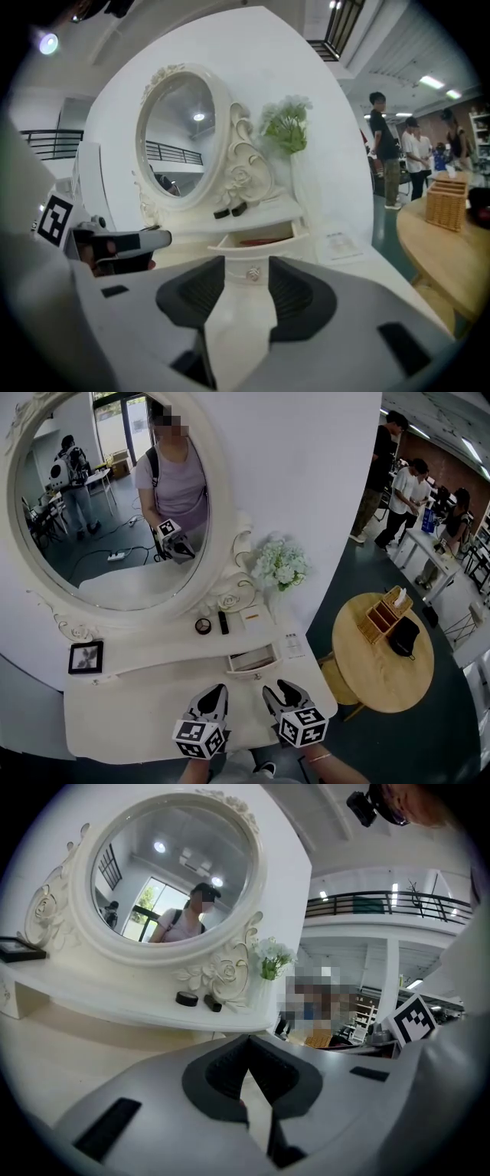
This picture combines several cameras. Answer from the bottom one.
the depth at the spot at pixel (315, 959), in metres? Around 3.642 m
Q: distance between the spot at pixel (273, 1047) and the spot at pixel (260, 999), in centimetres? Around 31.0 cm
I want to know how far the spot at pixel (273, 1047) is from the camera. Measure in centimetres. Around 8.2 cm
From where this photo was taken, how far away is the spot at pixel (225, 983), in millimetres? Around 319 mm
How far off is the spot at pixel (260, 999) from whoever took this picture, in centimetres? Around 39.0 cm
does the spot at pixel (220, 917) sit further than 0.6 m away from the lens No
